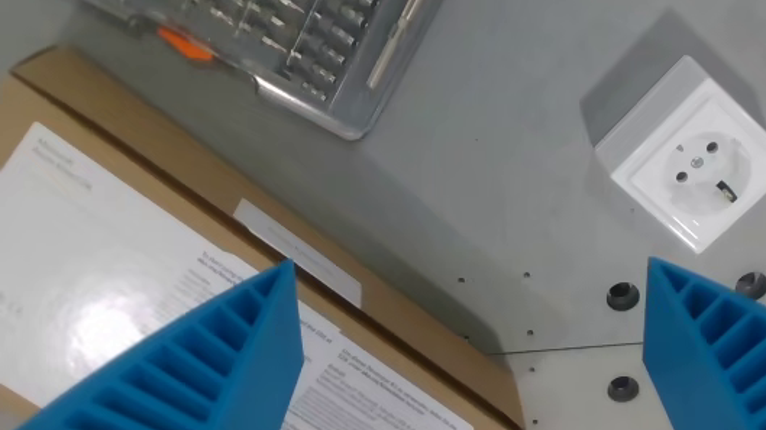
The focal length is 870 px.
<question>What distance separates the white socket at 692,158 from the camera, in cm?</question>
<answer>41.4 cm</answer>
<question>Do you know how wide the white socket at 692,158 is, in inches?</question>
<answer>2.9 in</answer>
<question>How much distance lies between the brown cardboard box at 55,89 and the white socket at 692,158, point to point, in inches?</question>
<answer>11.3 in</answer>
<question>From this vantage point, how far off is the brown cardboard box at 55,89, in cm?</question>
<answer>38.1 cm</answer>
